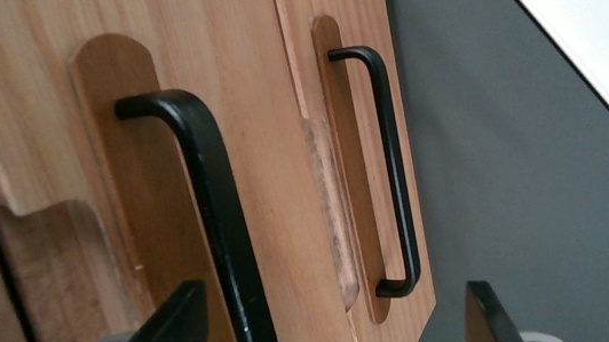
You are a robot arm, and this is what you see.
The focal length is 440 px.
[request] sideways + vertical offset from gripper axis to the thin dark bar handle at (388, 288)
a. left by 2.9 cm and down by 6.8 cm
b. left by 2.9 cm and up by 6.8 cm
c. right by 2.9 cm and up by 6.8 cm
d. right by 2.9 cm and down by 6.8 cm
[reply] d
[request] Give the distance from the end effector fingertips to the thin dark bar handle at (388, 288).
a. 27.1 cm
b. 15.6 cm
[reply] b
